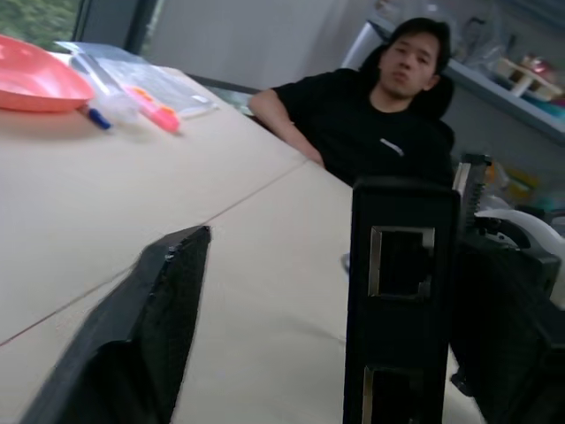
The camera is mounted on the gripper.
The range from the camera to the black shirt seen at <388, 123> is 0.95m.
Going straight from the black shirt seen at <388, 123> to point <214, 212> covers 0.70m.
Point <321, 161> and point <106, 311> are 0.90m apart.
